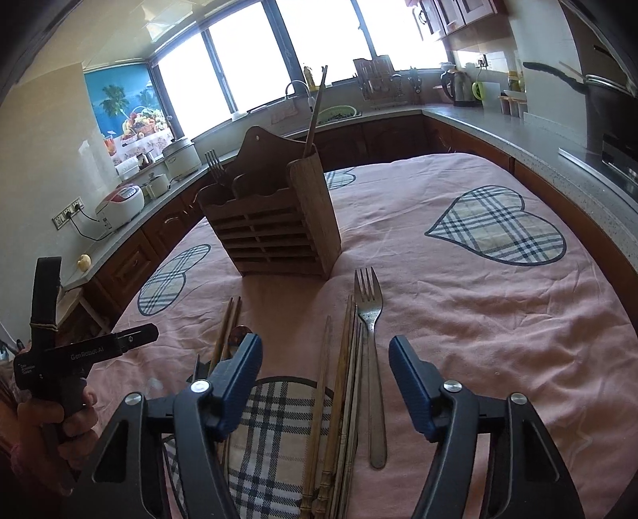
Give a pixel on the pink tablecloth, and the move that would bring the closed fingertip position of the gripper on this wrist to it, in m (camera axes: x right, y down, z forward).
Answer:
(479, 319), offset (0.137, 0.005, 0.055)

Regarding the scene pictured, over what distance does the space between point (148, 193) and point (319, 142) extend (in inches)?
45.44

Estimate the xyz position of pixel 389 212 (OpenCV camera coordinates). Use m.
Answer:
(0.102, -0.093, 0.362)

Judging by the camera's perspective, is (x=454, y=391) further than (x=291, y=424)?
No

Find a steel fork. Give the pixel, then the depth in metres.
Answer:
(371, 339), 0.207 metres

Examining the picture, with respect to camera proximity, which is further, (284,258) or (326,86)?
(326,86)

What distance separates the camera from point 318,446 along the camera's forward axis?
0.486ft

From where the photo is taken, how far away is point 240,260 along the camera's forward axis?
332 millimetres

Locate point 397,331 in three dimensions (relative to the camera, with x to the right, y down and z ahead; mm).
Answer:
(66, 52, 208)

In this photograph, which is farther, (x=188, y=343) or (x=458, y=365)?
(x=188, y=343)

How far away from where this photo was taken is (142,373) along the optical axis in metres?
0.247

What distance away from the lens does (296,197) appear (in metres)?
0.226

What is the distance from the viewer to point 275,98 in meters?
1.725

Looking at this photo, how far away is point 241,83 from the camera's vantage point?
1635 millimetres

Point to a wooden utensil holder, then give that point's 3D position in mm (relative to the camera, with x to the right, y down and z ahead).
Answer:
[275,236], at (-55, -43, 276)

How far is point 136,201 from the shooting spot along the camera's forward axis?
1.057 metres

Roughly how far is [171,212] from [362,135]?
1.184 metres

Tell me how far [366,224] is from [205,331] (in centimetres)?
26.7

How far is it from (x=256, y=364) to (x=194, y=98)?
8.805 ft

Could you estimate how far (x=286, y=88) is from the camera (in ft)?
4.361
